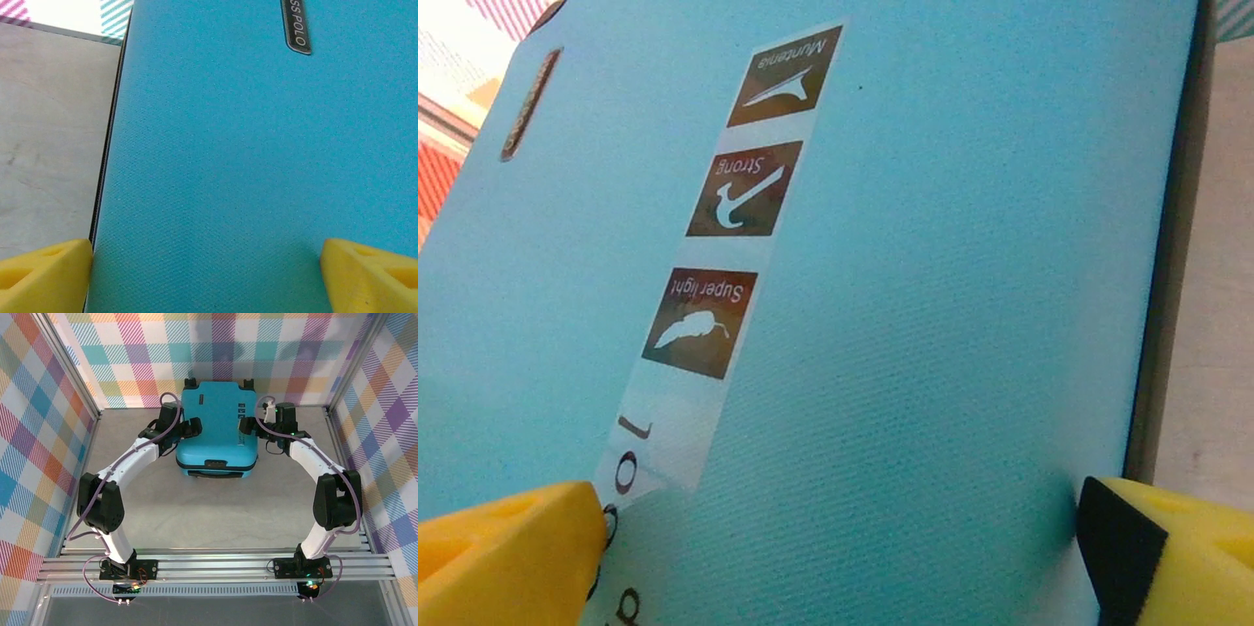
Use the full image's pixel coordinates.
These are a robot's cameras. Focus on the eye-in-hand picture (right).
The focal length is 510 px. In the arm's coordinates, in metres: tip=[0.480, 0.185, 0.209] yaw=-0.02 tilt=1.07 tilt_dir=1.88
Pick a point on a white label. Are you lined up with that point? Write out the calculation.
White label: pixel (719, 236)
Spot straight below the gripper: (838, 507)
Error right in the picture ≈ -0.022 m
Error up in the picture ≈ 0.061 m
Picture right, in the arm's axes = (cos(yaw), sin(yaw)) = (cos(-0.02), sin(-0.02)) = (1.000, -0.020)
Picture up, in the arm's axes = (-sin(yaw), cos(yaw)) = (0.020, 1.000)
Move = error right × picture right + error up × picture up = -0.022 × (1.000, -0.020) + 0.061 × (0.020, 1.000) = (-0.021, 0.061) m
Target = tip + move = (0.480, 0.185) + (-0.021, 0.061) = (0.459, 0.246) m
Distance to move = √((-0.021)² + 0.061²) = 0.065 m
Lined up (within 0.02 m)? 0.065 ≥ 0.02, so no
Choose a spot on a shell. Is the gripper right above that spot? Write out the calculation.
Shell: pixel (940, 326)
Spot straight below the gripper: (838, 507)
Error right in the picture ≈ 0.024 m
Error up in the picture ≈ 0.027 m
Picture right, in the arm's axes = (cos(yaw), sin(yaw)) = (cos(-0.02), sin(-0.02)) = (1.000, -0.020)
Picture up, in the arm's axes = (-sin(yaw), cos(yaw)) = (0.020, 1.000)
Move = error right × picture right + error up × picture up = 0.024 × (1.000, -0.020) + 0.027 × (0.020, 1.000) = (0.025, 0.027) m
Target = tip + move = (0.480, 0.185) + (0.025, 0.027) = (0.505, 0.212) m
Distance to move = √(0.025² + 0.027²) = 0.037 m
Lined up (within 0.02 m)? 0.037 ≥ 0.02, so no
